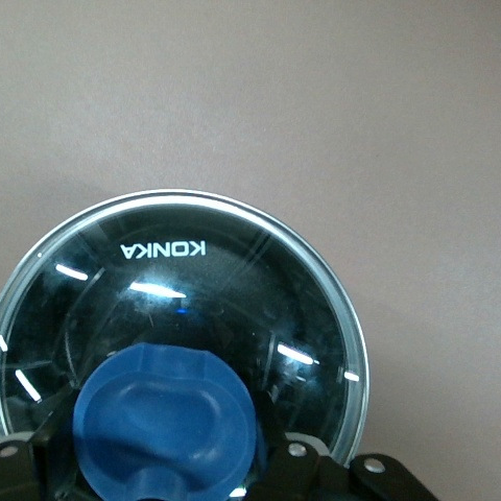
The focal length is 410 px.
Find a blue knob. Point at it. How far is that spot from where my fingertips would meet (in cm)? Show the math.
Where the fingertips would meet: pixel (168, 407), depth ≈ 16.4 cm
Blue knob: pixel (167, 412), depth ≈ 13.2 cm
Ahead = object depth − fingertip depth = 13.2 − 16.4 = -3.2 cm
Right of the fingertips ≈ 0.2 cm
Down from the fingertips ≈ -1.1 cm
Distance = √(ahead² + right² + down²) = √((-3.2)² + 0.2² + (-1.1)²) = 3.4 cm
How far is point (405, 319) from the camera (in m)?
0.27
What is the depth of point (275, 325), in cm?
17.8
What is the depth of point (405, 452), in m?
0.27
